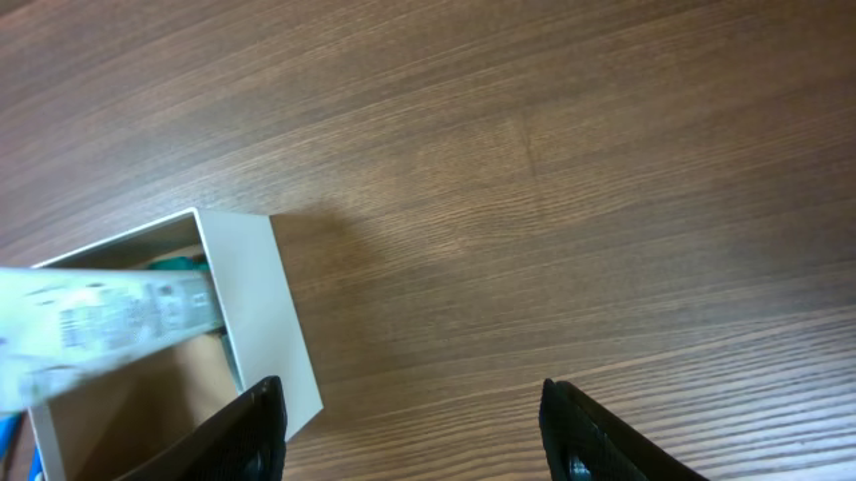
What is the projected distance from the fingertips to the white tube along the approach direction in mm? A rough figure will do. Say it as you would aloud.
One hundred twenty-three millimetres.
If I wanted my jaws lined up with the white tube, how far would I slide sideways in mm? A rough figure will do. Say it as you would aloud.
Left: one hundred eighty-six millimetres.
